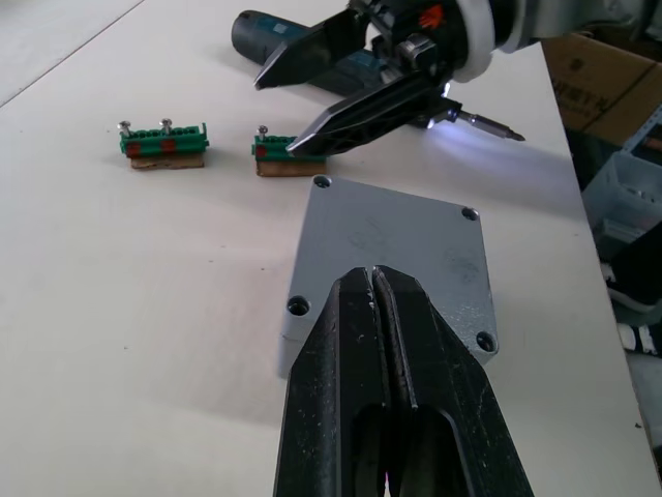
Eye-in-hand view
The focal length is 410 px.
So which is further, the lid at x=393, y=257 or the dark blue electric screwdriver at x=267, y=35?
the dark blue electric screwdriver

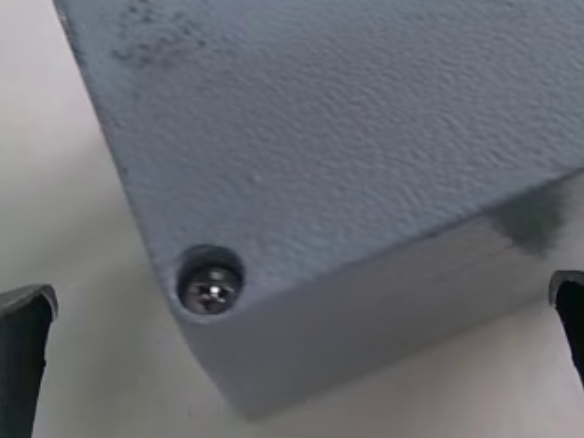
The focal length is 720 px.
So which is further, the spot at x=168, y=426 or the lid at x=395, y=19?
the spot at x=168, y=426

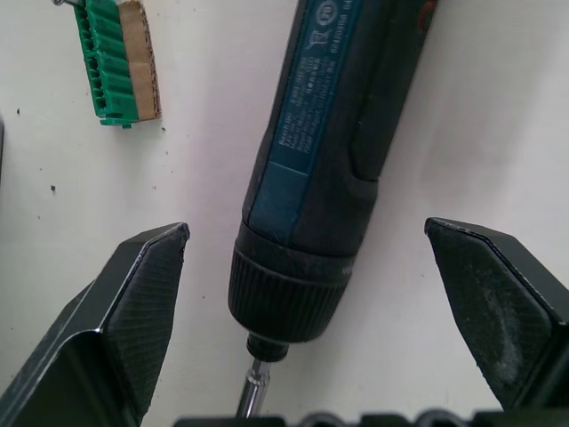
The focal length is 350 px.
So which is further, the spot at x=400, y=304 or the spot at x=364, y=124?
the spot at x=400, y=304

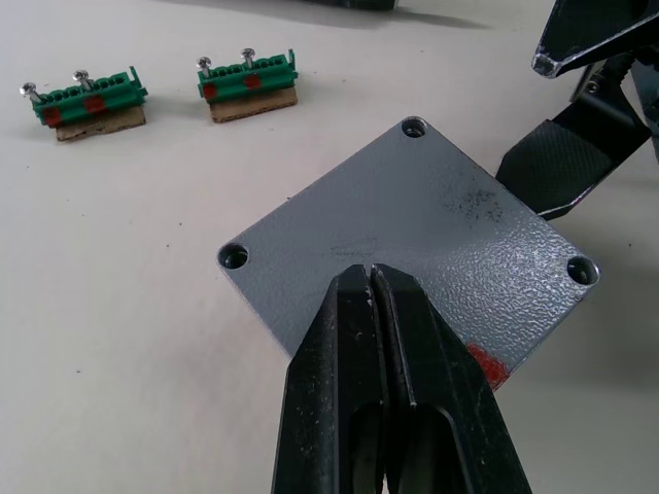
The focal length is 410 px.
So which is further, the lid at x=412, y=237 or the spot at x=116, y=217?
the spot at x=116, y=217

